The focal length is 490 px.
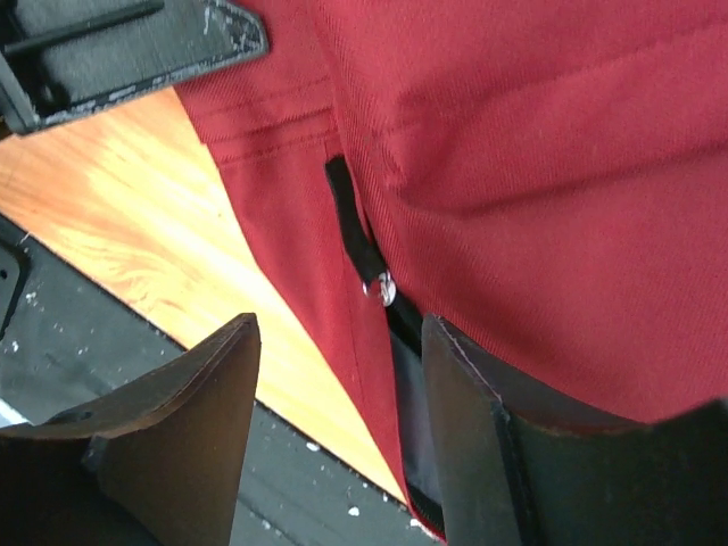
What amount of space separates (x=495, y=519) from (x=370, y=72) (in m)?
0.10

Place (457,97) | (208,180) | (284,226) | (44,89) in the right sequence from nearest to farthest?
1. (457,97)
2. (44,89)
3. (284,226)
4. (208,180)

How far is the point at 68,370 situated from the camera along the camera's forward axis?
299 mm

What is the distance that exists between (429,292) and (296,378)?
0.391ft

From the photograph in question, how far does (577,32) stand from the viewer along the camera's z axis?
0.11 m

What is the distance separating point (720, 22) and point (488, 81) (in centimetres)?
5.2

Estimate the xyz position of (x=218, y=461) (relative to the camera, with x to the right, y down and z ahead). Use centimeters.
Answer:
(-3.0, 3.9, 10.0)

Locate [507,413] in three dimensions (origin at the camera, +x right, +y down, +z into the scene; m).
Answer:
(0.022, 0.022, 0.076)

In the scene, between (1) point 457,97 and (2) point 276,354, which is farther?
(2) point 276,354

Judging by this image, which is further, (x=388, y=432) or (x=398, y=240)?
(x=388, y=432)

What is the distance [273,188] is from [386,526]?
198 millimetres

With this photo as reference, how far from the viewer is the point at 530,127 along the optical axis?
0.13 meters

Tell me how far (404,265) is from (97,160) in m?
0.20

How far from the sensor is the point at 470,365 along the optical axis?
0.10 m

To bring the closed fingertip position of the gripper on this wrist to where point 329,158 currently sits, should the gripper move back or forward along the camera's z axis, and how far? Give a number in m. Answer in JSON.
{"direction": "forward", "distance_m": 0.035}

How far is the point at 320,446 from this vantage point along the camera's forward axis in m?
0.27

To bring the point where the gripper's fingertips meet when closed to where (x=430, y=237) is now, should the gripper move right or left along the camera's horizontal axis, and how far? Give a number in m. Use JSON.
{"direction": "right", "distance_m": 0.036}

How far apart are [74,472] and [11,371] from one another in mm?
336

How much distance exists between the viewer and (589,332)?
17.0cm

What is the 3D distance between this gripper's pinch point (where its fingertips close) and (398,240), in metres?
0.04

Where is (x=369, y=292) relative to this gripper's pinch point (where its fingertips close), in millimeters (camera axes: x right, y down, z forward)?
(15, -10, 33)

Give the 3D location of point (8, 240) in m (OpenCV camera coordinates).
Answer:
(-0.222, -0.020, 0.291)

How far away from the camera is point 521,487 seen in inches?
2.57

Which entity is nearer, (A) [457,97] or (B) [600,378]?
(A) [457,97]

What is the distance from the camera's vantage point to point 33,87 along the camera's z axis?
145mm

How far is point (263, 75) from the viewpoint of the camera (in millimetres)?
175

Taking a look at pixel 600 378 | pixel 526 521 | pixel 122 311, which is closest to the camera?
pixel 526 521
